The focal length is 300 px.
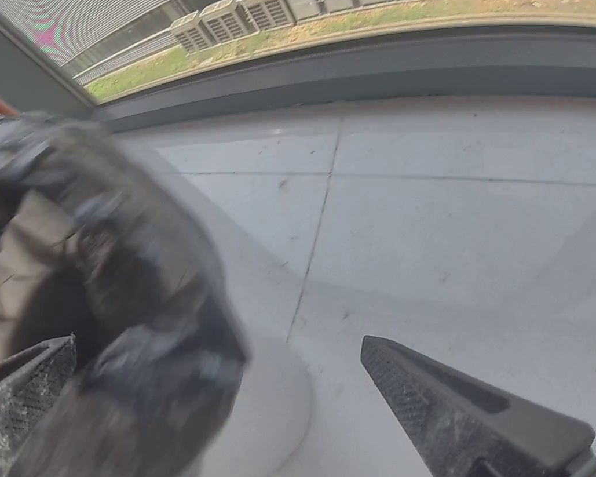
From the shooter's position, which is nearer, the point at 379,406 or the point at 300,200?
the point at 379,406

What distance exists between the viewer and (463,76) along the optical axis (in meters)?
0.374

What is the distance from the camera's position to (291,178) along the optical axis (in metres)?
0.445

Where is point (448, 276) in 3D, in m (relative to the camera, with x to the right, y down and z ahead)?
(0.164, 0.043, 0.326)

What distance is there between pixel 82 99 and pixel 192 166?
0.539 metres

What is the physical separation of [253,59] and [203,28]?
0.386 ft

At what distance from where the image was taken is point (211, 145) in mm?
542

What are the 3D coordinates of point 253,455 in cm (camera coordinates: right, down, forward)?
(-3.8, 24.9, 30.9)

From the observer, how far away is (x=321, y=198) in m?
0.415

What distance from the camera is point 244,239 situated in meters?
0.432

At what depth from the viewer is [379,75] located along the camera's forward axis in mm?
411

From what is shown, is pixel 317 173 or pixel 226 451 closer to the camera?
pixel 226 451

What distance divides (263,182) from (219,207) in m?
0.083

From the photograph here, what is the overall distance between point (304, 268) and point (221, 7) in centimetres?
46.0

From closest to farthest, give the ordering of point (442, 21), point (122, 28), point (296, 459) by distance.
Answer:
point (296, 459) → point (442, 21) → point (122, 28)

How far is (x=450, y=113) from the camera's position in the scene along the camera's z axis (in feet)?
1.297

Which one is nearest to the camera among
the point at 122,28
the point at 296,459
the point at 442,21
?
the point at 296,459

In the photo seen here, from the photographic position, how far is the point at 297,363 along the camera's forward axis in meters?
0.342

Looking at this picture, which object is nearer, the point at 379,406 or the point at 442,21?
the point at 379,406

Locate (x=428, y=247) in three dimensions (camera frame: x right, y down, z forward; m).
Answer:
(0.150, 0.013, 0.345)

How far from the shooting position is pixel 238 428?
1.072 feet

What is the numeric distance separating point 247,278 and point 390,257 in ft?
0.604

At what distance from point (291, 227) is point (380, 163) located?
0.149 metres
